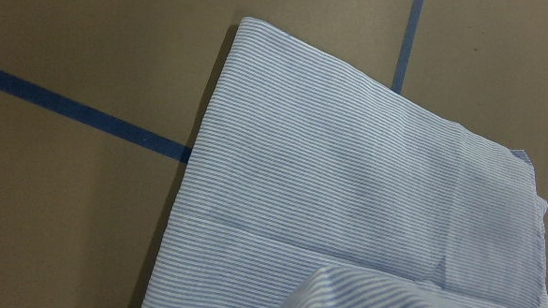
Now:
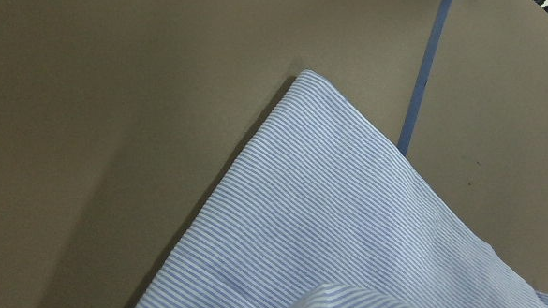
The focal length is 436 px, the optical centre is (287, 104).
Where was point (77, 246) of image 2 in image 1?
[168, 72]
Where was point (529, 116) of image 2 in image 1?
out of view
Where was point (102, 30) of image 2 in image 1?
out of view
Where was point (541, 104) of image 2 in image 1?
out of view
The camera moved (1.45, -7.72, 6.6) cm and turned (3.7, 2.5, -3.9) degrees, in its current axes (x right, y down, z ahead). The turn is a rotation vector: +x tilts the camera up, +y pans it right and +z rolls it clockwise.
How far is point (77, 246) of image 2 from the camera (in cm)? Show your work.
Same point in image 1: (168, 72)
Lens distortion: small
Without the rotation = (168, 72) rotated by (-3.7, -2.5, 3.9) degrees = (149, 91)
Disparity in y = 91 - 246 = -155 px
Pixels from centre = 91 - 104 = -13 px
Depth = (focal length * move down - pixels from centre * move ahead) / disparity = (436 * (-7.72) - (-13) * 6.6) / (-155) = (-3365.92 - (-85.8)) / (-155) = -3280.12 / (-155) = 21.2 cm
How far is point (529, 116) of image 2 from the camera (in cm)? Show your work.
Same point in image 1: out of view, so can't triangulate
Depth ~ 40.4 cm
